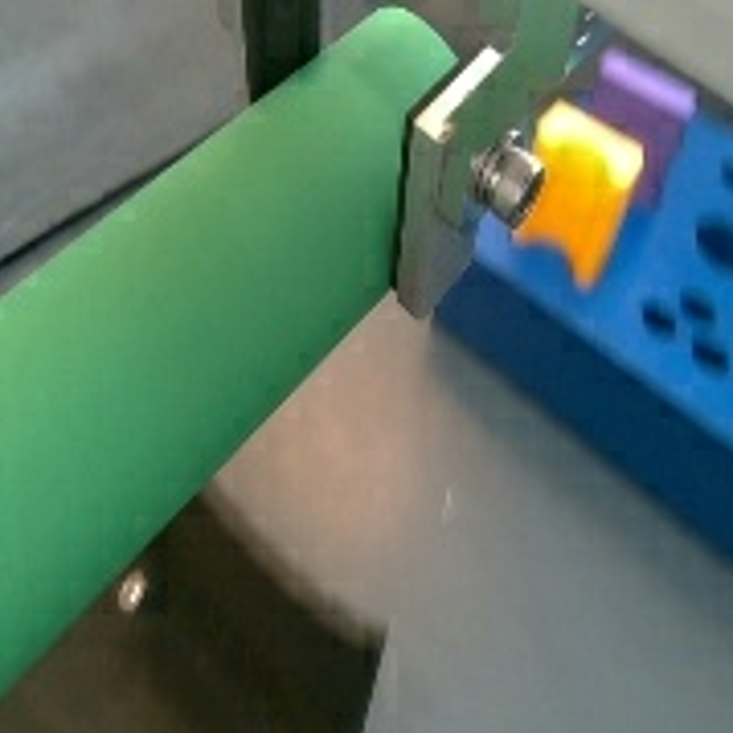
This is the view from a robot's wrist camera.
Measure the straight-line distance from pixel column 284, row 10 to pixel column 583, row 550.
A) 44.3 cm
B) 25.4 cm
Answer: B) 25.4 cm
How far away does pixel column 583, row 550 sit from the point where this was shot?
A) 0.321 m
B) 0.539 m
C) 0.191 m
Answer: A) 0.321 m
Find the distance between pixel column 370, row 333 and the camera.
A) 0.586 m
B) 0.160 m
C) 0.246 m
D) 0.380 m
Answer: D) 0.380 m
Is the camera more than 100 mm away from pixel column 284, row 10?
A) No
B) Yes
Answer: B) Yes
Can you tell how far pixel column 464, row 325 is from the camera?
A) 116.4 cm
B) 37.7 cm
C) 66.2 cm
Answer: B) 37.7 cm
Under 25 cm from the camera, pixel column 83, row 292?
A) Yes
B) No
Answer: A) Yes
